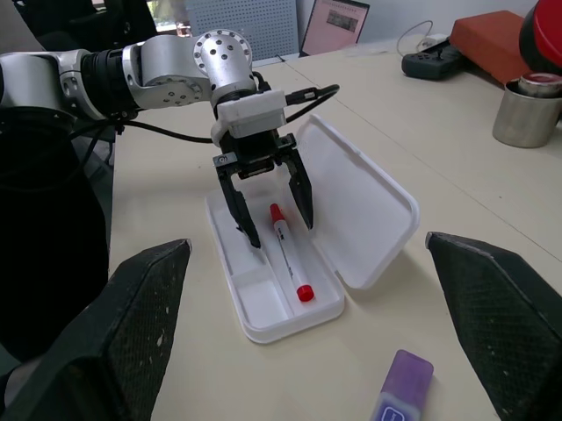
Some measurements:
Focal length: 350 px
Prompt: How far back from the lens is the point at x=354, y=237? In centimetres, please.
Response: It's roughly 29.3 centimetres from the lens.

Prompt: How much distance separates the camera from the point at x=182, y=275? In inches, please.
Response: About 3.8 inches.

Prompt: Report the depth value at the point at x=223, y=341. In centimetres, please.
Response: About 27.2 centimetres.

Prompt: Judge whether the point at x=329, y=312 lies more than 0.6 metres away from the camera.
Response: No

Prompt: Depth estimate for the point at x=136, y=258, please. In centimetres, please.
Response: The depth is 8.0 centimetres.

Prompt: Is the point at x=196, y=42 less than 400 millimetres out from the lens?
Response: Yes

